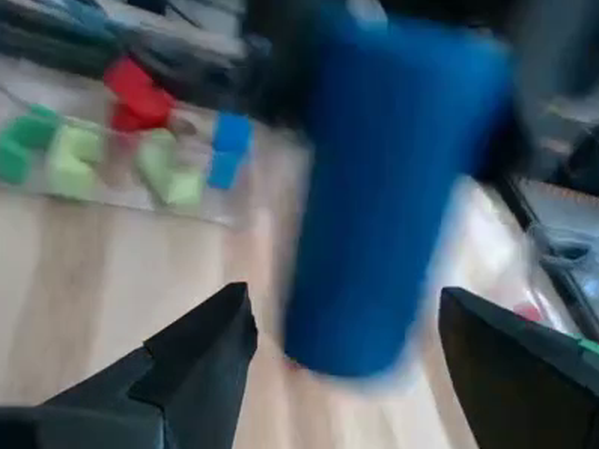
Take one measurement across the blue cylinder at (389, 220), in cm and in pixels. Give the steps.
Real size: about 6.2 cm
Endpoints: (364, 375), (422, 23)
Size in the image = sqrt((422 - 364)^2 + (375 - 23)^2) = 357 px
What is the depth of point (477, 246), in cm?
57.6
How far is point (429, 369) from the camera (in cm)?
41.8
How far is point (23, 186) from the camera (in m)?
0.378
